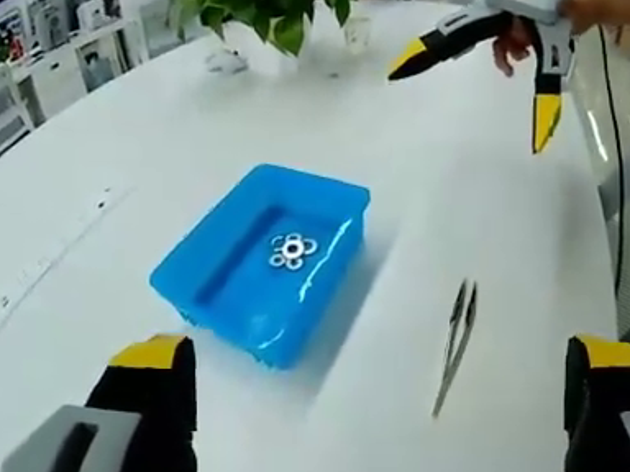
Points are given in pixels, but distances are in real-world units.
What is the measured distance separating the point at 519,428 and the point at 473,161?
323mm

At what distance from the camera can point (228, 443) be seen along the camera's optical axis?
207 mm

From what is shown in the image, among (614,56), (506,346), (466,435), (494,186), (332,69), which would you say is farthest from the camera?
(614,56)

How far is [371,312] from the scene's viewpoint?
273mm

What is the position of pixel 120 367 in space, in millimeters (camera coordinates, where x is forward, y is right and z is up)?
(89, -61, -41)

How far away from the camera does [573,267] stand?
0.263 metres

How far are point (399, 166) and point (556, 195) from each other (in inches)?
7.81

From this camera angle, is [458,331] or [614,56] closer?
[458,331]

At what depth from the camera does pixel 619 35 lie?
2.626 metres

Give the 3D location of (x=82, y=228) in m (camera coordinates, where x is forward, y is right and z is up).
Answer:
(0.382, -0.308, -0.003)

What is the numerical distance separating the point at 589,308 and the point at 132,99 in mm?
904

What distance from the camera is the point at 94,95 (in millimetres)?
776

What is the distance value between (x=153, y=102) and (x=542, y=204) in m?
0.734

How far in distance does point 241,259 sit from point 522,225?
11.16 inches

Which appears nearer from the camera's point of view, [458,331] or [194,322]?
[458,331]

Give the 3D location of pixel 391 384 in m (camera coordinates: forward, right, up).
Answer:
(0.228, 0.050, -0.108)

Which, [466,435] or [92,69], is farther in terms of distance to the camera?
[92,69]

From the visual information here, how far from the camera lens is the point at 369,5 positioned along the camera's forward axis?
4.242 feet

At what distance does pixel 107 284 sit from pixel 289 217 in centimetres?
21.2

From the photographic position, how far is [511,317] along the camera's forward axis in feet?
0.805

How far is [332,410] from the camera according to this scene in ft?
0.721

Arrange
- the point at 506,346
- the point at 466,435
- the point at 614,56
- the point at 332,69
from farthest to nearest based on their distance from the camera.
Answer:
the point at 614,56, the point at 332,69, the point at 506,346, the point at 466,435

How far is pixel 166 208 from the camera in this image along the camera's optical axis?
0.392 meters
